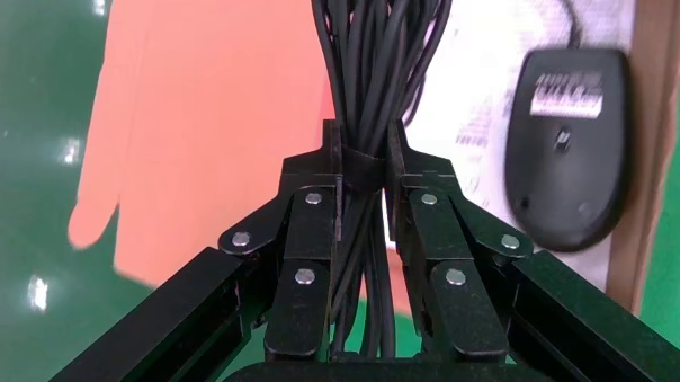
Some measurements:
Need the mouse at <569, 122>'s length.
10.0 cm
how far away is the mouse at <569, 122> from the camera in this shot
24.1 cm
